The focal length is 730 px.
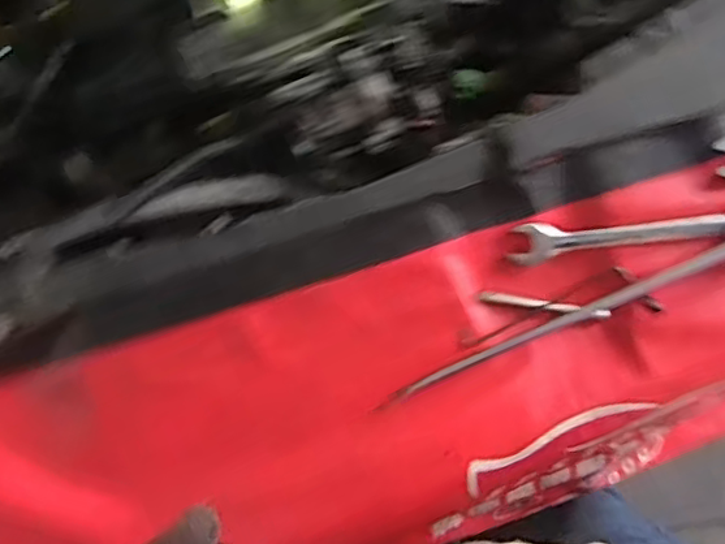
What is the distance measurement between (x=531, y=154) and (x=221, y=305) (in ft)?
0.849

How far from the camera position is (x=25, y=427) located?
0.579 metres

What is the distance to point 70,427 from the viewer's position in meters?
0.579

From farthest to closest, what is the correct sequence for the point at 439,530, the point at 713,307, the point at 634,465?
the point at 634,465, the point at 439,530, the point at 713,307

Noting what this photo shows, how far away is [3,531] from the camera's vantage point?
57.9 centimetres

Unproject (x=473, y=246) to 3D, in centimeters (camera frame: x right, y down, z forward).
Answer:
(8.6, -2.0, 55.0)

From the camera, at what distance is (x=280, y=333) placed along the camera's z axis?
1.853ft

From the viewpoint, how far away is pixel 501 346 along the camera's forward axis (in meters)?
0.563

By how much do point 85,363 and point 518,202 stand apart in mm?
347

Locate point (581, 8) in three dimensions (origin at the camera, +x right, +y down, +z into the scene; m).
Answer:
(0.257, -0.310, 0.819)

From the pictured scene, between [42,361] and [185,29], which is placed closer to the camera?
[42,361]

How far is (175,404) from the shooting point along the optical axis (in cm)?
57.9

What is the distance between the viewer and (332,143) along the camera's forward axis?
0.736 meters

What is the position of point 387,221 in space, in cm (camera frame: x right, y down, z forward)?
(2.1, -3.9, 55.6)

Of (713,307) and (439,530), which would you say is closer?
(713,307)

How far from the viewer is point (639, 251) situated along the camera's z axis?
0.544 meters

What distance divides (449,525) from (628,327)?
231mm

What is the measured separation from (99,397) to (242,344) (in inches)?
4.44

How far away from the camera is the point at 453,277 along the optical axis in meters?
0.553

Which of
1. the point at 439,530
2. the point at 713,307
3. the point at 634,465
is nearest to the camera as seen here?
the point at 713,307

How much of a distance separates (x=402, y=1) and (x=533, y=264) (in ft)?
0.873

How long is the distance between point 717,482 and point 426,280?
3.589 ft

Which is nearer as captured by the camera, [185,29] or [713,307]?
[713,307]
